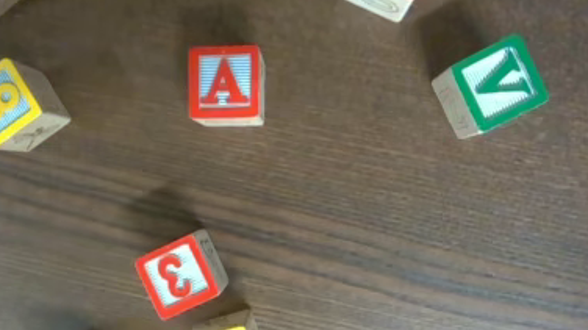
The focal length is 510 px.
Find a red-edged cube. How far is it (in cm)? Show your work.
Location: (182, 271)
Opposite edges: (169, 244), (197, 305)
Apparent size = √((197 - 169)² + (305 - 244)²) = 67 px
Physical size ≈ 3.0 cm
Depth = focal length · physical size / apparent size = 510 · 3.0 / 67 = 22.8 cm
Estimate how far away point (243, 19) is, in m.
0.242
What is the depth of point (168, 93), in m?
0.249
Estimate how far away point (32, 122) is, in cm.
22.9
